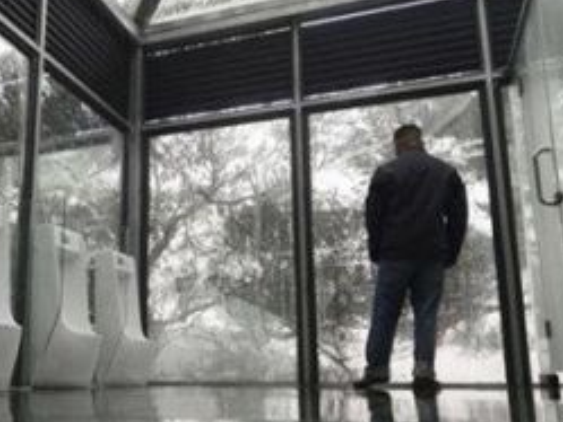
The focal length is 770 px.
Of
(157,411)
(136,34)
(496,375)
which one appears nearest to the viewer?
(157,411)

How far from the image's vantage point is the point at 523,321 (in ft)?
19.0

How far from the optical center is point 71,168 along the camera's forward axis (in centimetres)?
575

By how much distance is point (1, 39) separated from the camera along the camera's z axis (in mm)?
4966

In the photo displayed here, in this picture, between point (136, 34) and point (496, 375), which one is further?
point (136, 34)

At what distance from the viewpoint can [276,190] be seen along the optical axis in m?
6.48

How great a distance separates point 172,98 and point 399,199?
3.04 m

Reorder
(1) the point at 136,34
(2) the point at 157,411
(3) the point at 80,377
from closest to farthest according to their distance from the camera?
(2) the point at 157,411 → (3) the point at 80,377 → (1) the point at 136,34

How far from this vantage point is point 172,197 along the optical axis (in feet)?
21.9

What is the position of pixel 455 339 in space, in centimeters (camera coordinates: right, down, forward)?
(123, 92, 588)

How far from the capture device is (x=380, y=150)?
21.2 feet

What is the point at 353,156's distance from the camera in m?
6.49

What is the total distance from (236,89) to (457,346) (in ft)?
9.21

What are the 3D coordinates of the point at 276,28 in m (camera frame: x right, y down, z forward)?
(-0.06, -1.64, 6.82)

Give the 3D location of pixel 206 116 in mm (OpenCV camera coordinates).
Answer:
(-684, -854, 6799)

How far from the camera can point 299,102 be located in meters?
6.60

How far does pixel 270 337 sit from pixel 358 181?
1463 millimetres

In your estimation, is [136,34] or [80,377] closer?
[80,377]

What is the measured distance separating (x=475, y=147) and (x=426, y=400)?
3.67m

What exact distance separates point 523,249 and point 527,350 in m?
0.72

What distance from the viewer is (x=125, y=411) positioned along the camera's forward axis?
78.9 inches

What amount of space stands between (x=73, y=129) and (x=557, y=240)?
11.5 ft

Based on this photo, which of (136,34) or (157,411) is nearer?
(157,411)
